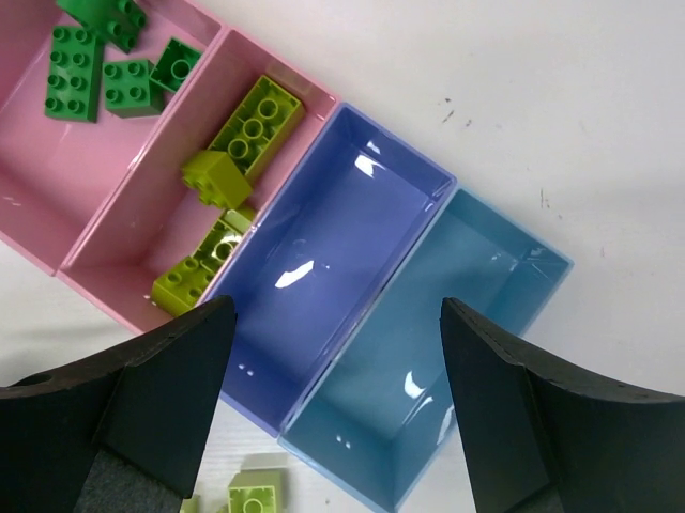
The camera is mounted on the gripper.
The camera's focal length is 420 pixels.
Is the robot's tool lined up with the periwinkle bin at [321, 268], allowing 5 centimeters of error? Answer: No.
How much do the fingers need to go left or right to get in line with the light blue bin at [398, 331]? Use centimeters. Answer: 3.7 centimeters to the right.
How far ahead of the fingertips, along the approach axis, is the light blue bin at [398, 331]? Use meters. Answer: About 0.063 meters.
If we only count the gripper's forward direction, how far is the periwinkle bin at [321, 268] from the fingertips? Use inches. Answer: About 3.8 inches.
